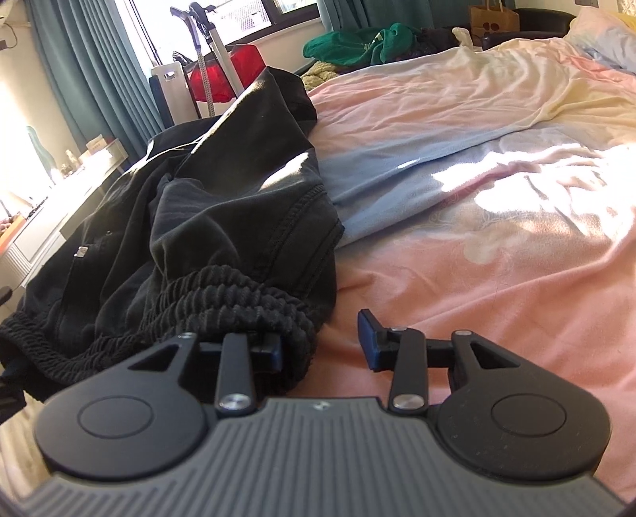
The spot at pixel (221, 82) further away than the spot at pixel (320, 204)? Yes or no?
Yes
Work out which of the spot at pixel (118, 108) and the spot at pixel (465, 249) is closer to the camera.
The spot at pixel (465, 249)
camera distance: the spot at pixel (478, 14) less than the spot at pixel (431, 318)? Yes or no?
No
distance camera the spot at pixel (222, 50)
981 millimeters
